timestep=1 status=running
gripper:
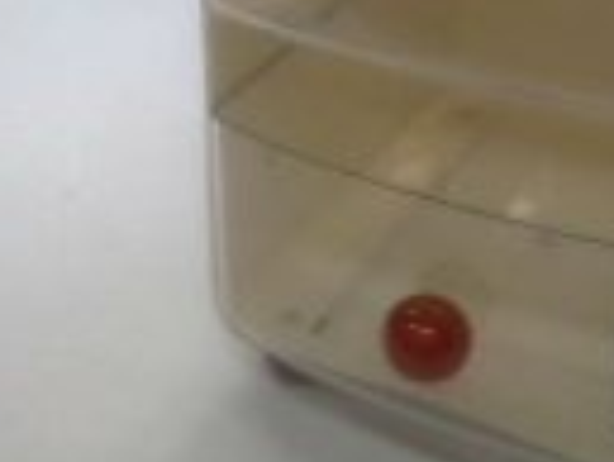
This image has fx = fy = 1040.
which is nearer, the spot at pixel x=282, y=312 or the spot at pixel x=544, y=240 The spot at pixel x=544, y=240.
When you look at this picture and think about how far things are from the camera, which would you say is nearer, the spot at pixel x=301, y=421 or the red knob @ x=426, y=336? The red knob @ x=426, y=336.
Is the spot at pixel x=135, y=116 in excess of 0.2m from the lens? Yes.
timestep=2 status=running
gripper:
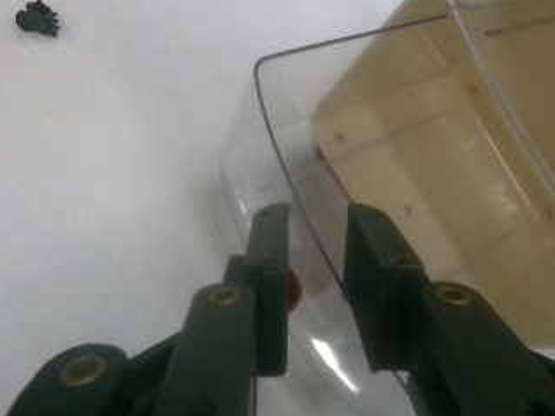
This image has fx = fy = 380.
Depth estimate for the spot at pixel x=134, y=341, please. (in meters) ~0.145m.
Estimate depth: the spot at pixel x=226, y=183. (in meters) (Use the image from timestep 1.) ~0.237m.
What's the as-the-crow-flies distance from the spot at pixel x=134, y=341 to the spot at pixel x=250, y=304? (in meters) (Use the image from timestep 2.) ~0.099m.
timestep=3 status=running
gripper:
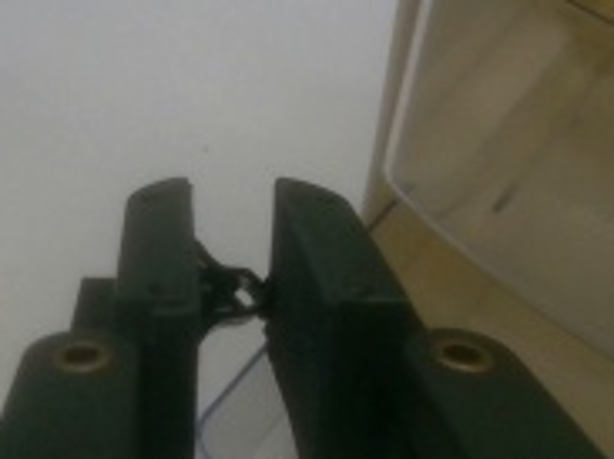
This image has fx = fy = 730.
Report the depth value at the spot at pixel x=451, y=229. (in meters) ~0.146m.
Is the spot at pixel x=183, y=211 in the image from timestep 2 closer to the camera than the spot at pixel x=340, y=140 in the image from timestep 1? Yes.
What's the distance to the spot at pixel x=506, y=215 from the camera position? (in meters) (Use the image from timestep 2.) ~0.223m.
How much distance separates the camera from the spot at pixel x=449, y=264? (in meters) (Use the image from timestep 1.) ~0.210m.
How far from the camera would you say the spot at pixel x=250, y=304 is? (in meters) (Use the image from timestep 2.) ~0.067m.
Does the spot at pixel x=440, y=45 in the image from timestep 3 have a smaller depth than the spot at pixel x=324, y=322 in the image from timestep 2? Yes.
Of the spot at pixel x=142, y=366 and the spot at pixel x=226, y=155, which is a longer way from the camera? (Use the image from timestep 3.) The spot at pixel x=226, y=155.
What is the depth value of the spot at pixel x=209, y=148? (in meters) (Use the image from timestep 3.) ~0.295m.
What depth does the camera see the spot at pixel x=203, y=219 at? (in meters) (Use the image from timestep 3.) ~0.274m.
